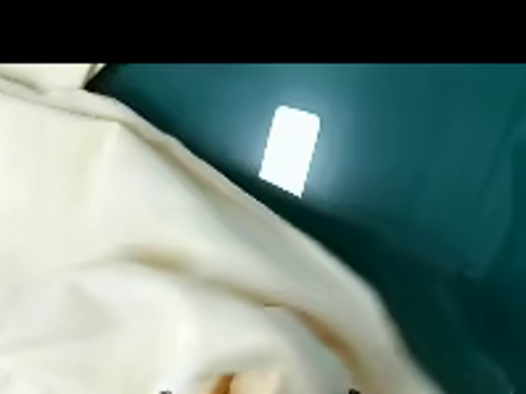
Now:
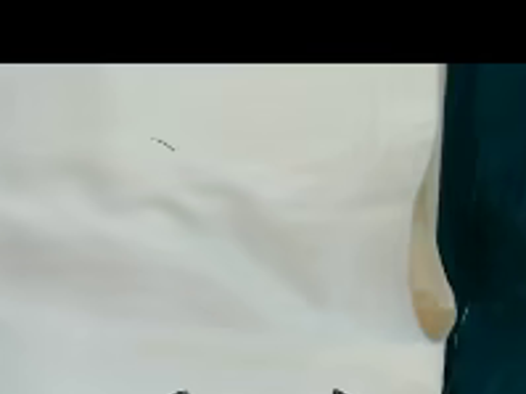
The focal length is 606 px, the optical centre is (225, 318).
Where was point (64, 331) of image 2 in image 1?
out of view
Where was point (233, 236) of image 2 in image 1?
out of view
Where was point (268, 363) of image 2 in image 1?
out of view
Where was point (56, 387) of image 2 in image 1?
out of view
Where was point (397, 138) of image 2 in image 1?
out of view
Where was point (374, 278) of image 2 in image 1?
out of view
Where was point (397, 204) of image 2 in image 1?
out of view
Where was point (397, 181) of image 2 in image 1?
out of view
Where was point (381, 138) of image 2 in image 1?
out of view
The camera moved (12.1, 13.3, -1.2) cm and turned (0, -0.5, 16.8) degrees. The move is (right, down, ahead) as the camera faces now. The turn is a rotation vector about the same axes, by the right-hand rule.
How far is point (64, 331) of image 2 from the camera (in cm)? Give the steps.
In image 1: out of view, so can't triangulate
Depth by eye ≈ 30.6 cm
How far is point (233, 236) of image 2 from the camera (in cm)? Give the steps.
In image 1: out of view, so can't triangulate
Depth by eye ≈ 25.8 cm
